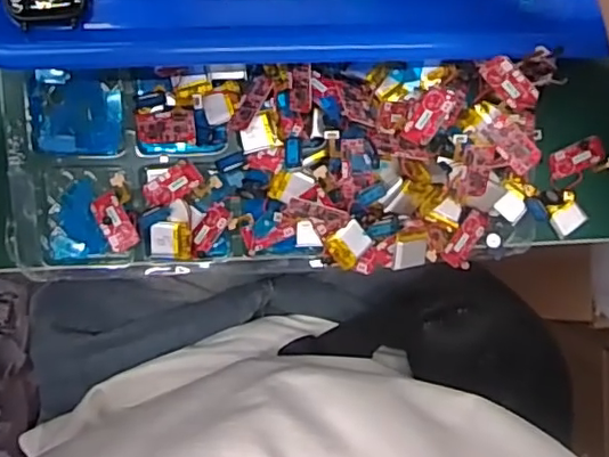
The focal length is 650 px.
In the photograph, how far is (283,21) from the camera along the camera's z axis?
1.030 ft

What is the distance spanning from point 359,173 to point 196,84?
0.09 m

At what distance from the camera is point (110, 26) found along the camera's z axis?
1.005ft

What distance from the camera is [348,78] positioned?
0.31 meters

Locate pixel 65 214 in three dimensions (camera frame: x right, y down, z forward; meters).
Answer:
(-0.121, -0.007, 0.330)

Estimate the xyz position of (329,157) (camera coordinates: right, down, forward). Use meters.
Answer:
(0.012, -0.033, 0.306)

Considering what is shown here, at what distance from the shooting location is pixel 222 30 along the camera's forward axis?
314 millimetres

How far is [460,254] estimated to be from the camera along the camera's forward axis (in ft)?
1.10

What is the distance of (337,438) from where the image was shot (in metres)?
0.31

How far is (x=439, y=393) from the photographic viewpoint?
345 mm

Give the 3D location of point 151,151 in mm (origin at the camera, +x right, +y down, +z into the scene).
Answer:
(-76, -39, 325)

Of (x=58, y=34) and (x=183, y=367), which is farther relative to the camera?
(x=183, y=367)

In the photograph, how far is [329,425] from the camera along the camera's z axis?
31.5cm

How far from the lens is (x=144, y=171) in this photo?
320 mm

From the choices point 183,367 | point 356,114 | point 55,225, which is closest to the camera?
point 356,114

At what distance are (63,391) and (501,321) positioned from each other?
32.4cm

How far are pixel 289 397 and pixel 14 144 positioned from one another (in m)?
0.18

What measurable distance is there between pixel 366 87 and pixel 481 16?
6.9 centimetres

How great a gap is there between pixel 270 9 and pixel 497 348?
0.889ft

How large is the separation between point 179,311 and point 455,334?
19.5 cm

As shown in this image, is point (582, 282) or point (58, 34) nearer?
point (58, 34)

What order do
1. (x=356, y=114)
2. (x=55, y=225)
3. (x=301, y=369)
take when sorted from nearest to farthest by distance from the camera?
1. (x=356, y=114)
2. (x=55, y=225)
3. (x=301, y=369)
